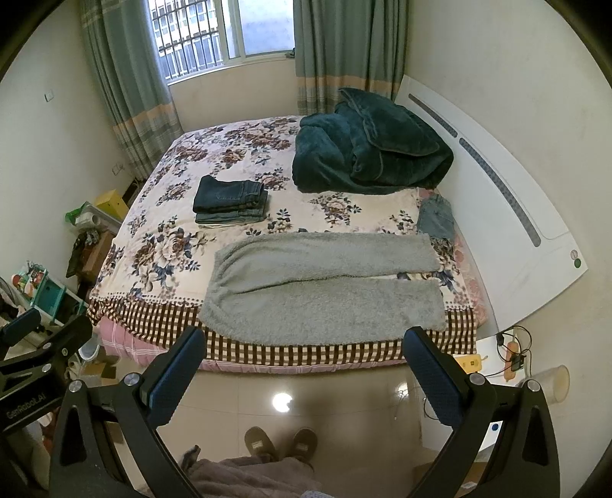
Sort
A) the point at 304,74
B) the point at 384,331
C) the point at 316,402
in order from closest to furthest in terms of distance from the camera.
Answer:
the point at 384,331 → the point at 316,402 → the point at 304,74

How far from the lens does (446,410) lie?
69mm

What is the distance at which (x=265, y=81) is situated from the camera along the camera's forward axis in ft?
4.950

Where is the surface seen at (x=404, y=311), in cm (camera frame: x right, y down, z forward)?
(33.4, 17.4, 70.7)

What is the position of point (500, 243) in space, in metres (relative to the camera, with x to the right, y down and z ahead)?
(0.771, -0.059, 0.677)

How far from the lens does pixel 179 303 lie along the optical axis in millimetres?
758

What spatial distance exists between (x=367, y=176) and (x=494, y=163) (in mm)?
589

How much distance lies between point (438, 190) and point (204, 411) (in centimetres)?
168.4

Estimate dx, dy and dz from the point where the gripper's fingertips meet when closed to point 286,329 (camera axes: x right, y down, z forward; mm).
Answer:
(-53, 182, 570)

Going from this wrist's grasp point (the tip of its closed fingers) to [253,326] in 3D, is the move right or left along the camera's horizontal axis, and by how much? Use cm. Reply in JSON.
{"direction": "left", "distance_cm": 15.9}

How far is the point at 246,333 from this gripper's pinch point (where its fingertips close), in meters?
0.623

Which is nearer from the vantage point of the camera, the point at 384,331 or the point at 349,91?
the point at 384,331

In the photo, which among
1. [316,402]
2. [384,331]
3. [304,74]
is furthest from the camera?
[304,74]

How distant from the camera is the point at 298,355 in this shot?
67.3cm

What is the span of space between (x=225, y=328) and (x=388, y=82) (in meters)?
1.979

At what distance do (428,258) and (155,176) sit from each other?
1.641 m

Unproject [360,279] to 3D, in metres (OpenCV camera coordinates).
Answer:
(0.200, 0.072, 0.794)

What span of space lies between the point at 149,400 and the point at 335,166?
105.0 cm

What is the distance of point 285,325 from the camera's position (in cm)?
70.6

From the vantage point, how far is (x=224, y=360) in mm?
669

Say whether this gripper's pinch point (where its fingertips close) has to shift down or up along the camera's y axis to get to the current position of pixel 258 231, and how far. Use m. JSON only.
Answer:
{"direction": "up", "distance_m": 0.147}

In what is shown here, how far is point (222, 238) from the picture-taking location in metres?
0.926

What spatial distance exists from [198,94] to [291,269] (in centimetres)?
186.3

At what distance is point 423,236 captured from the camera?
2.885ft

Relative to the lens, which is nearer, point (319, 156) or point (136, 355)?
point (136, 355)

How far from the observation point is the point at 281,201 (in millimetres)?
1041
